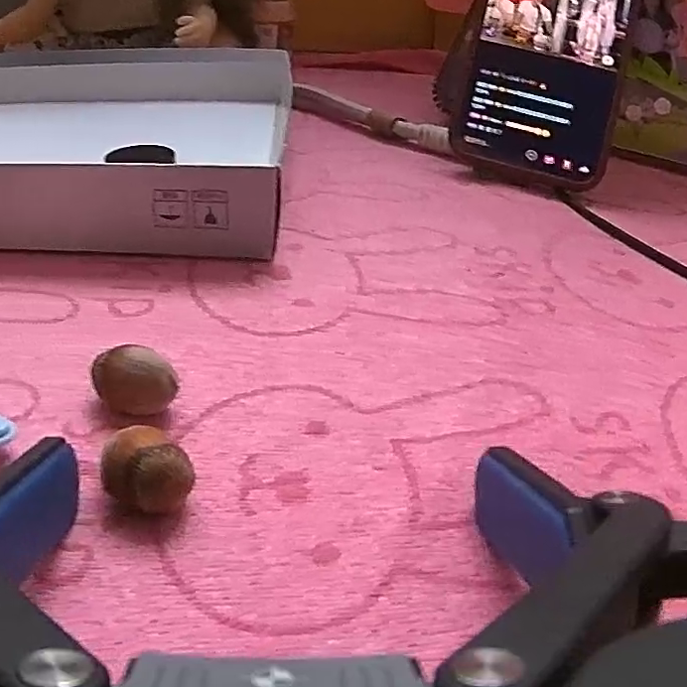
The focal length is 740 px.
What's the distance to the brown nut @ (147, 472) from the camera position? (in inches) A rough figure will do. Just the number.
6

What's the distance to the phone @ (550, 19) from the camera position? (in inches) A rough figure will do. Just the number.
13

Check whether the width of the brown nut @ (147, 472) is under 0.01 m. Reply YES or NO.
NO.

